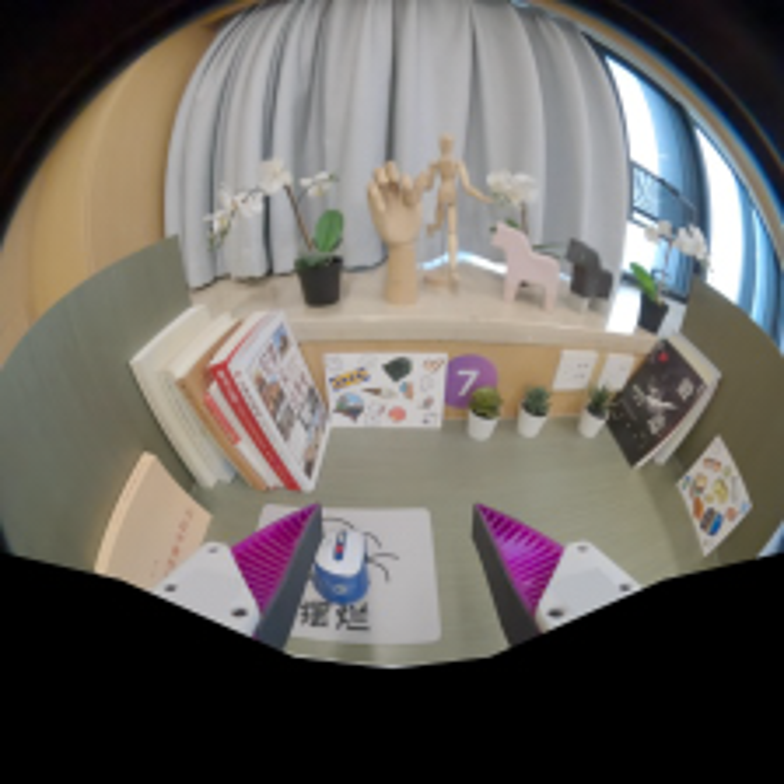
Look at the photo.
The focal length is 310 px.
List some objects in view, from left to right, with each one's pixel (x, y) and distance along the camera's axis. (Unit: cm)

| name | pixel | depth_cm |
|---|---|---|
| book | [180, 425] | 37.6 |
| book | [187, 372] | 32.5 |
| book | [215, 400] | 35.3 |
| book | [267, 379] | 38.5 |
| white orchid plant | [274, 176] | 33.6 |
| blue and white computer mouse | [341, 575] | 31.3 |
| sticker sheet | [362, 390] | 54.4 |
| wooden hand model | [393, 201] | 41.8 |
| wooden mannequin figure | [449, 169] | 45.8 |
| purple round sign | [467, 372] | 53.2 |
| small potted plant | [484, 407] | 52.0 |
| white orchid plant | [512, 190] | 45.9 |
| pink horse figurine | [526, 264] | 49.1 |
| small potted plant | [533, 411] | 52.8 |
| small potted plant | [596, 407] | 51.9 |

